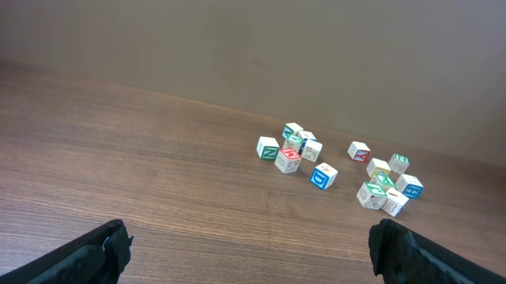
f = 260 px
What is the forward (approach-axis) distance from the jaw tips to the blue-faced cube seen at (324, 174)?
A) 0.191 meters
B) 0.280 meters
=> B) 0.280 meters
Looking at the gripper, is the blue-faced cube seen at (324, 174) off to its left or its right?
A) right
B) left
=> A) right
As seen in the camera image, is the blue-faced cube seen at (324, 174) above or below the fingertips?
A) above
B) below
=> A) above
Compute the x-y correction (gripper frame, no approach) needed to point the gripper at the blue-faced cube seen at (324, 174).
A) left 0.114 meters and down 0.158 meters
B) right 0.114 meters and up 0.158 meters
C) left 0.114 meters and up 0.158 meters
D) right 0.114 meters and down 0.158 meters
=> D) right 0.114 meters and down 0.158 meters
